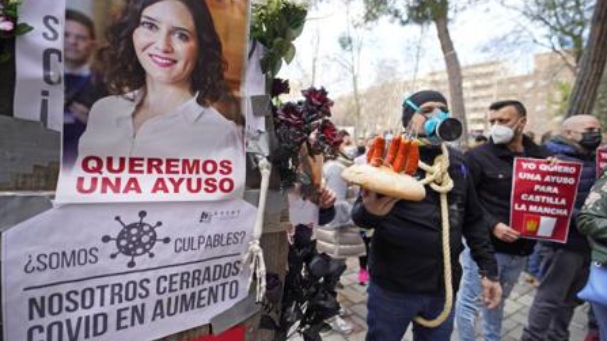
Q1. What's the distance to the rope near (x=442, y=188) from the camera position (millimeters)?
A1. 1544 mm.

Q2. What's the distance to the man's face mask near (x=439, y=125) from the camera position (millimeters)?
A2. 1484 mm.

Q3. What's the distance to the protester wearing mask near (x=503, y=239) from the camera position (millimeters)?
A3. 2170 mm.

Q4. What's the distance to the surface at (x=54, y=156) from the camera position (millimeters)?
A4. 990 mm.

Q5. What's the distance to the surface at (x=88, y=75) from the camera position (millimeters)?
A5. 1013 mm.

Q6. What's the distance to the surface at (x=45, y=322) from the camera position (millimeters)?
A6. 1003 mm.

